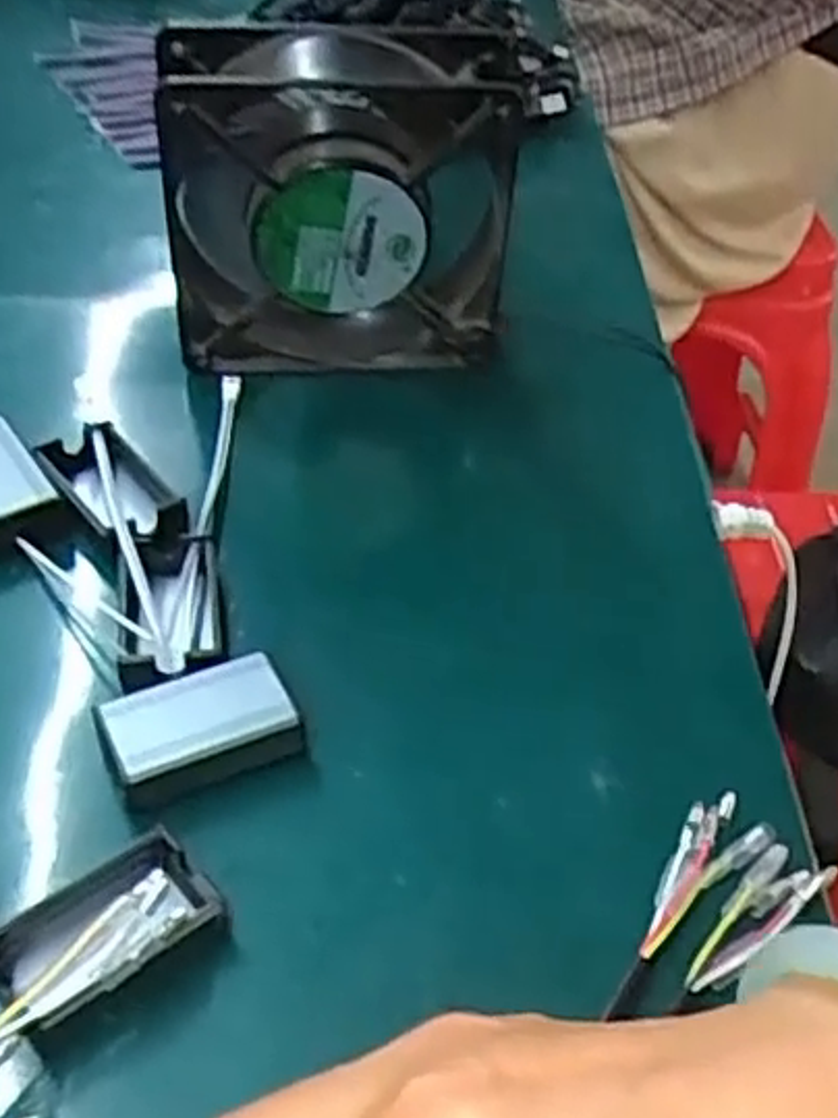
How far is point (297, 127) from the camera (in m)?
0.425
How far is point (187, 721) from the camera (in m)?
0.338
